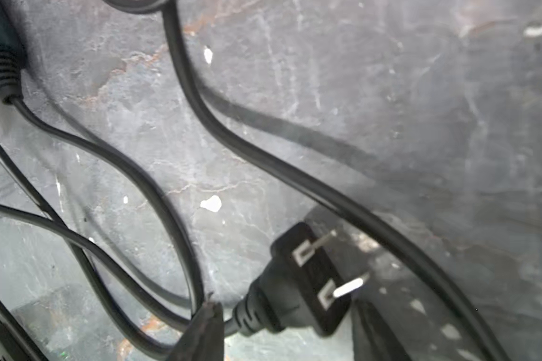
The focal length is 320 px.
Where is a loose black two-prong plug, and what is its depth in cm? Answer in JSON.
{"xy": [300, 282], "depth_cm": 9.1}
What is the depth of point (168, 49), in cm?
12.8
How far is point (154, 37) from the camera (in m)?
0.13
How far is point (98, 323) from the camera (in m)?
0.20
